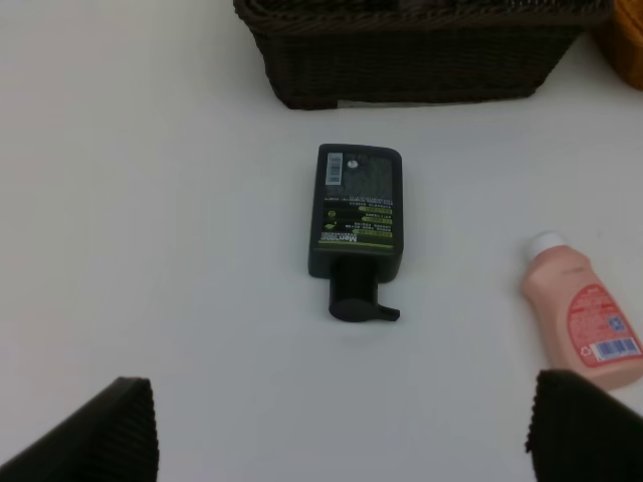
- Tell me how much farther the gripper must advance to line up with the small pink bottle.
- 0.220 m.
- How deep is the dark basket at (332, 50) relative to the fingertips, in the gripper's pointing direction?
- 0.388 m.
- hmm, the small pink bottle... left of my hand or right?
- Right.
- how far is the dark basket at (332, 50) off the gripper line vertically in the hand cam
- 0.029 m up.
